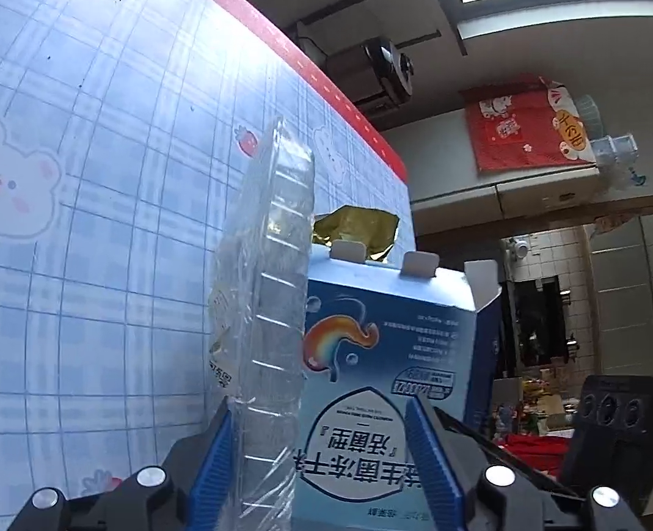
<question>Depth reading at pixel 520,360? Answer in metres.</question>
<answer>3.15 meters</answer>
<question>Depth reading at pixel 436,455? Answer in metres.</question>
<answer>0.08 meters</answer>
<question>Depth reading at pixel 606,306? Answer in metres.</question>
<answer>2.86 meters</answer>
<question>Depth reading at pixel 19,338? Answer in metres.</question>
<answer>0.11 meters</answer>
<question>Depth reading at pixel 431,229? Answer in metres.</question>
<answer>2.06 meters</answer>
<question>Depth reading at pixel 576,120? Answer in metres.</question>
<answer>1.36 meters</answer>
